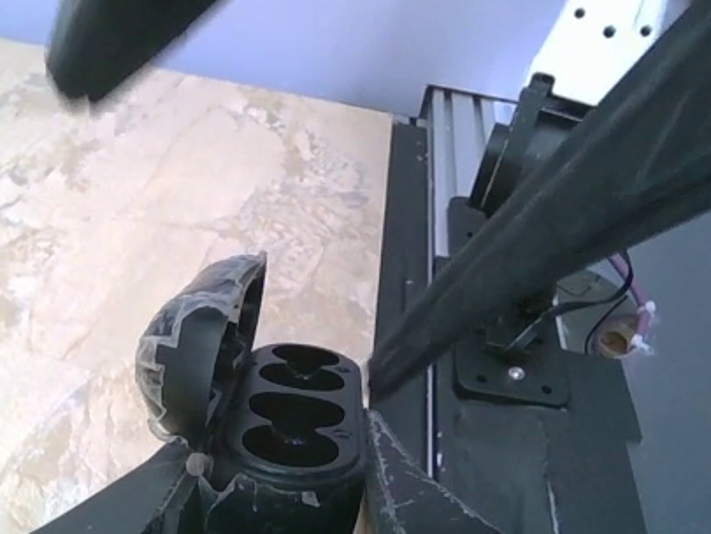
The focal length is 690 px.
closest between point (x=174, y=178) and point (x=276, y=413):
point (x=276, y=413)
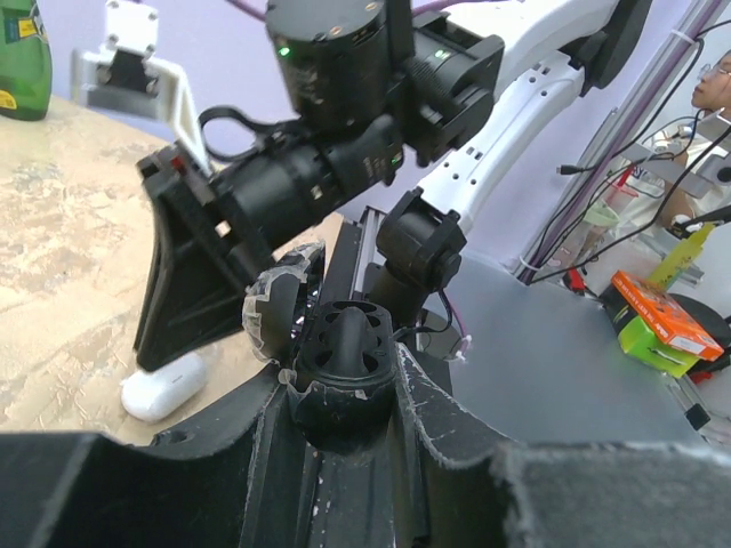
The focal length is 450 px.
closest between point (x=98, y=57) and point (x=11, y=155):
point (x=98, y=57)
